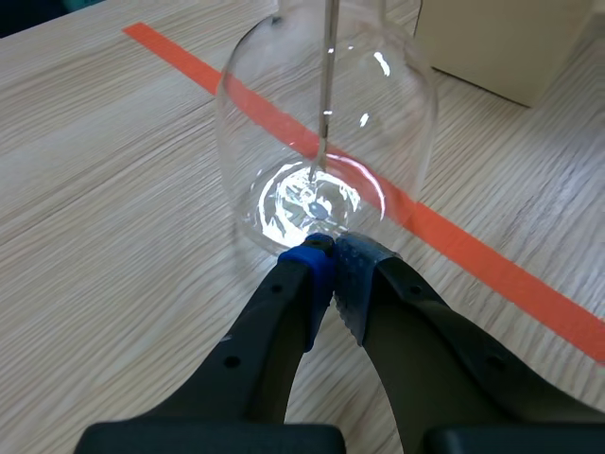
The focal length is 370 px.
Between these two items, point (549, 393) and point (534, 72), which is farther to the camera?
point (534, 72)

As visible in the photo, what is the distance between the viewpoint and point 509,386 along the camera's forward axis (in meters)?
0.07

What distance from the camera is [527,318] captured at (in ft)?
0.54

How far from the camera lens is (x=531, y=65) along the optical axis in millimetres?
228

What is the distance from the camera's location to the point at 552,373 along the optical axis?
0.493 feet

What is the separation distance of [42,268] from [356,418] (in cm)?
16.4

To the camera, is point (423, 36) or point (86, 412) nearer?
point (86, 412)

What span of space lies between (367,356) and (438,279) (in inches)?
2.01

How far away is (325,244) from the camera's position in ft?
0.46

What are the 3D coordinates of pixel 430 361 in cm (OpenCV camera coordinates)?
(3.0, 3.1, 9.0)

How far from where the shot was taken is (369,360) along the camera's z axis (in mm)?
154

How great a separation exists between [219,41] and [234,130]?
11.7 centimetres

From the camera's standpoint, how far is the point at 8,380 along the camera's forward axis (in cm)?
15.2

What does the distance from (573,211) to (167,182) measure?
22.3 cm

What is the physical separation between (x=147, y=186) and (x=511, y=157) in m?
0.21

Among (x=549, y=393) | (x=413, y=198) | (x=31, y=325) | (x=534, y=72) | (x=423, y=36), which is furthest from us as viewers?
(x=423, y=36)

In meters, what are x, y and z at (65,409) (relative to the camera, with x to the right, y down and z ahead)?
(-0.095, 0.069, 0.146)

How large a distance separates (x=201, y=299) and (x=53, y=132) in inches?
6.44

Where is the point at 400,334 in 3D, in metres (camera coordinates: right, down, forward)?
(0.027, 0.028, 0.105)

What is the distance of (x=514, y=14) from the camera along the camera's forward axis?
21.7 cm

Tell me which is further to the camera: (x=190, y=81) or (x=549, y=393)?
(x=190, y=81)

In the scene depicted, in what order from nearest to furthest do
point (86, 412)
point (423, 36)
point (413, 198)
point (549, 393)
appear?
1. point (549, 393)
2. point (86, 412)
3. point (413, 198)
4. point (423, 36)

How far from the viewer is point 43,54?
11.44 inches
